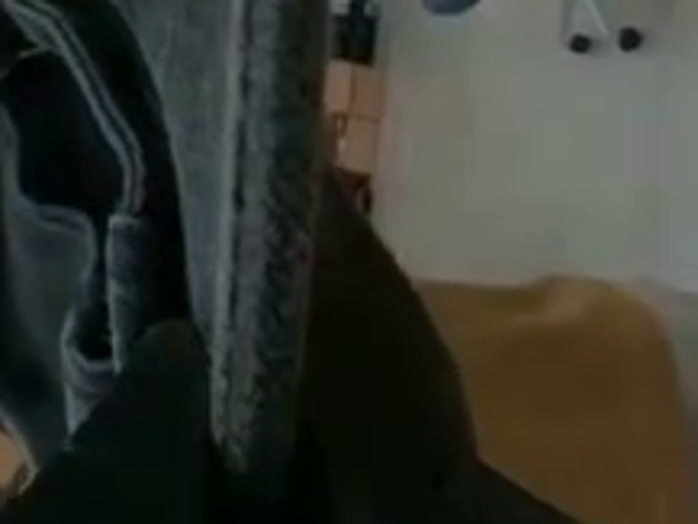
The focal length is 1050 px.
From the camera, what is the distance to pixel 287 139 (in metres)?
0.077

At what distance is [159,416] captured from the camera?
7.9 cm

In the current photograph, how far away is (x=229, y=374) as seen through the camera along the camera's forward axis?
0.265 ft

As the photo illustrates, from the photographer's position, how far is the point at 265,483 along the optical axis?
8.2 cm
